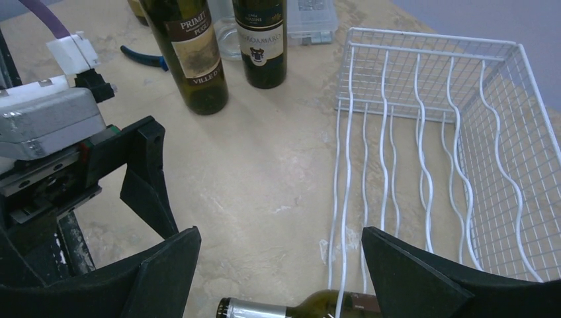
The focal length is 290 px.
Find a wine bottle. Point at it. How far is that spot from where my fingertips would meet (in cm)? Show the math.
Where the fingertips would meet: at (281, 233), depth ≈ 14.6 cm
Wine bottle: at (180, 21), depth ≈ 32.2 cm
Forward = object depth - fingertip depth = 32.2 - 14.6 = 17.6 cm
Right of the fingertips ≈ -11.7 cm
Down from the fingertips ≈ -19.5 cm
Total distance = √(forward² + right² + down²) = √(17.6² + (-11.7)² + (-19.5)²) = 28.8 cm
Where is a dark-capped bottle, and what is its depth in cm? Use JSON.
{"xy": [363, 305], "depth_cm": 26.2}
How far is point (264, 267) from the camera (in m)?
0.355
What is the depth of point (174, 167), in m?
0.424
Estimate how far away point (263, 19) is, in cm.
38.0
